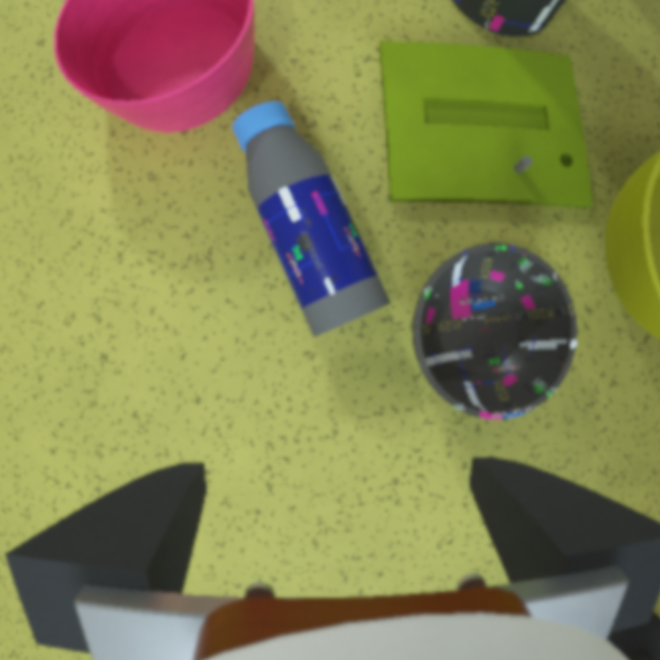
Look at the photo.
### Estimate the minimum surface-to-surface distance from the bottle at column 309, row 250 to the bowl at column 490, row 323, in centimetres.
~1.2 cm.

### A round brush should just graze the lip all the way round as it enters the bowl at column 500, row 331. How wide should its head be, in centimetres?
~7.9 cm.

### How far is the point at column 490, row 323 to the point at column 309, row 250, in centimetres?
~10.9 cm.

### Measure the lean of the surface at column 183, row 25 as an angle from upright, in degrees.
~90°.

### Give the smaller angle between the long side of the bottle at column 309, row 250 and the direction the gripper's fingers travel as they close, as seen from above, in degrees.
~67°.

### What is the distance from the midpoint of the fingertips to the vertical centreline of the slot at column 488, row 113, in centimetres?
~18.6 cm.

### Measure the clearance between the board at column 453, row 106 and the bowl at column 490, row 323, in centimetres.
~3.4 cm.

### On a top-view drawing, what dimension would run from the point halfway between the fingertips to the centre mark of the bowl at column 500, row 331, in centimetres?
~8.9 cm.

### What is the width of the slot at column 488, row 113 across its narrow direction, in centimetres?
~1.6 cm.

